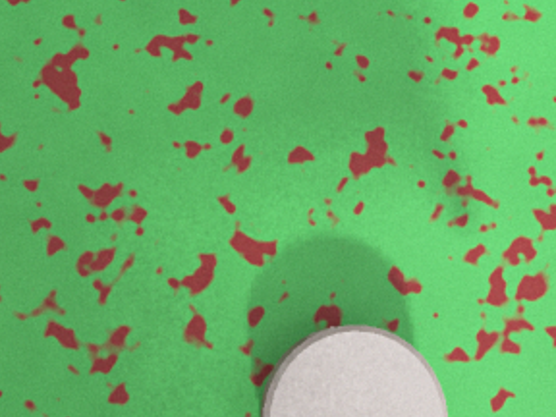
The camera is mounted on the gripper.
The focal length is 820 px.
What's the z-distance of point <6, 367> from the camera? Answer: About 17.1 cm.
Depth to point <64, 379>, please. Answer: About 17.1 cm.
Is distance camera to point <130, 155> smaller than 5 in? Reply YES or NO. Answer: NO.
